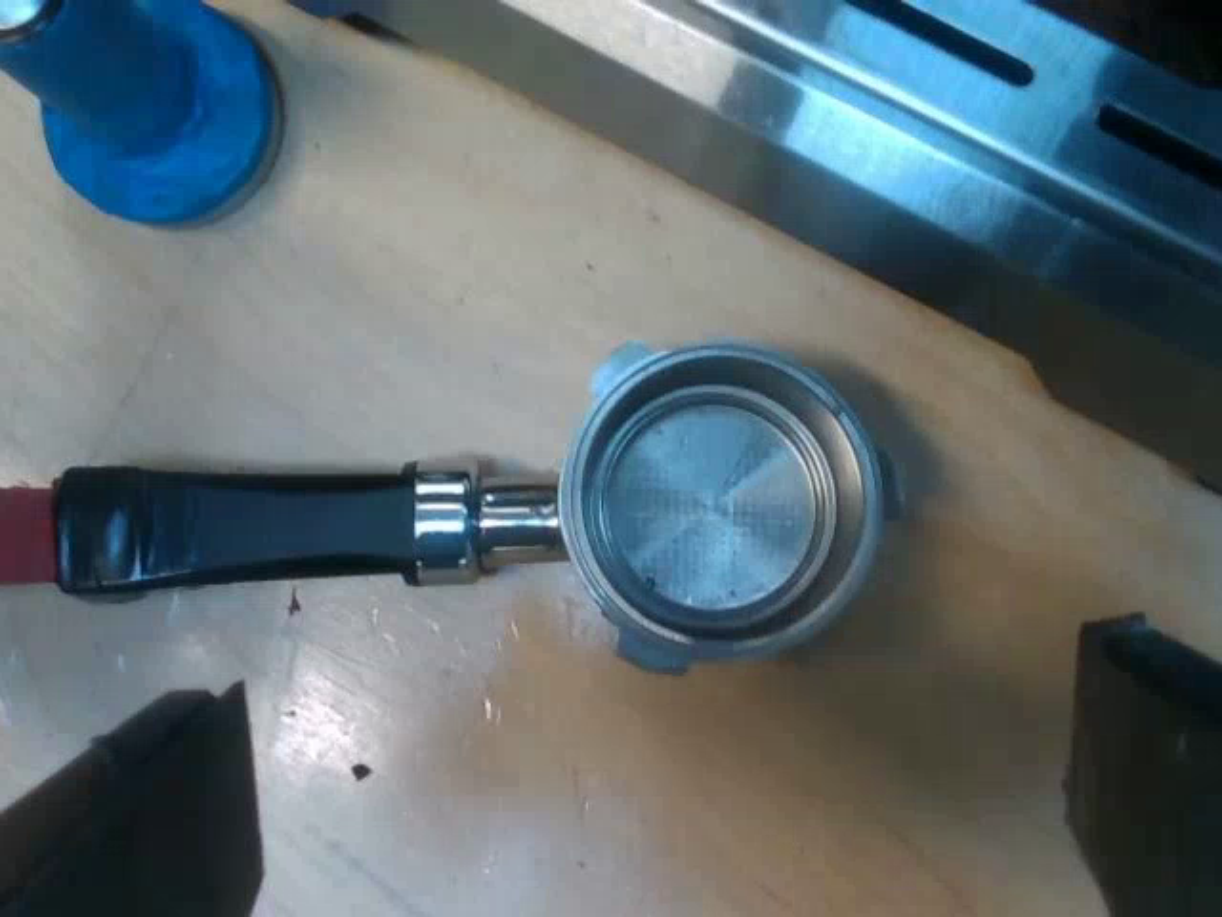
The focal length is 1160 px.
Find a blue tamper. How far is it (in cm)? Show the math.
Location: (153, 96)
Edge pixels: (41, 112), (281, 112)
Size in the image = 281 - 41 = 240 px
Physical size ≈ 5.0 cm
Depth = focal length * physical size / size in the image = 1160 * 5.0 / 240 = 24.2 cm
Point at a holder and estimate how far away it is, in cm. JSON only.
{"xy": [726, 501], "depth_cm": 23.1}
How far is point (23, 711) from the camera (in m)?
0.257
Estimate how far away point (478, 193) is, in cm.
26.2
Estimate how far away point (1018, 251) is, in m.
0.202
